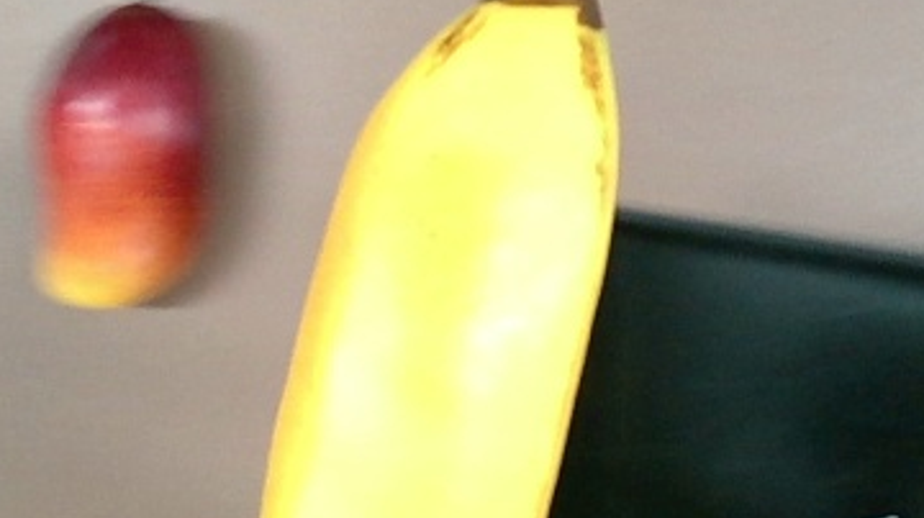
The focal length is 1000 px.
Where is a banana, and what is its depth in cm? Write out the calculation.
Position in the image: (435, 411)
Opposite edges: (283, 395), (562, 451)
Size in pixels = sqrt((562 - 283)^2 + (451 - 395)^2) = 285 px
True size ≈ 3.6 cm
Depth = focal length * true size / size in pixels = 1000 * 3.6 / 285 = 12.6 cm
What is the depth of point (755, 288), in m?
0.41
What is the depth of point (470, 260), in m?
0.12
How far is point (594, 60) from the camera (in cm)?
12.6
